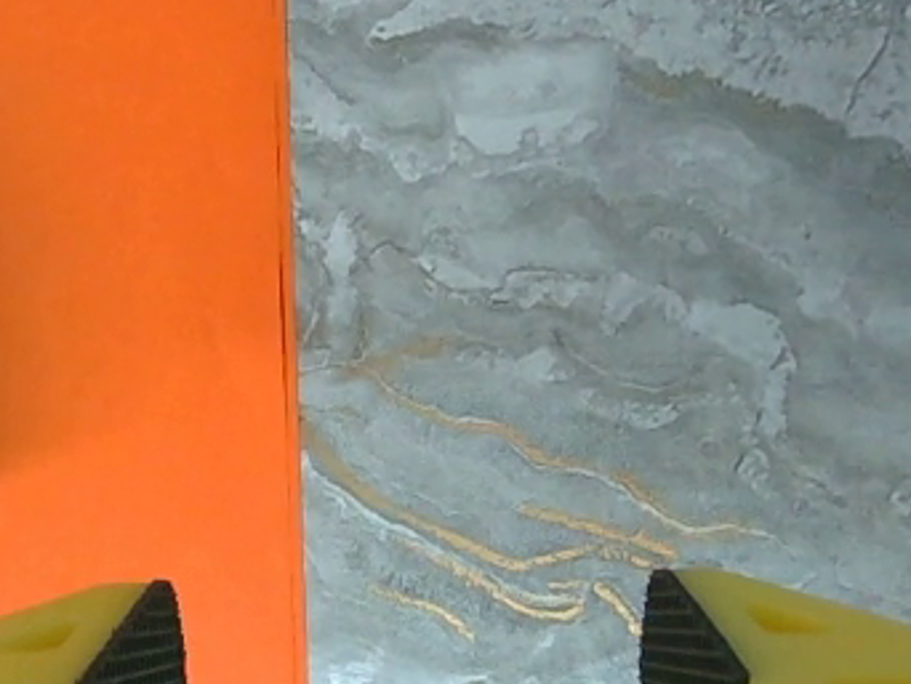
Is the gripper lined up with the paper at pixel 65,259 to within 40 mm? True or false?
Answer:
False.
How far does the camera sit from the paper at pixel 65,259 (mm)?
Answer:
176
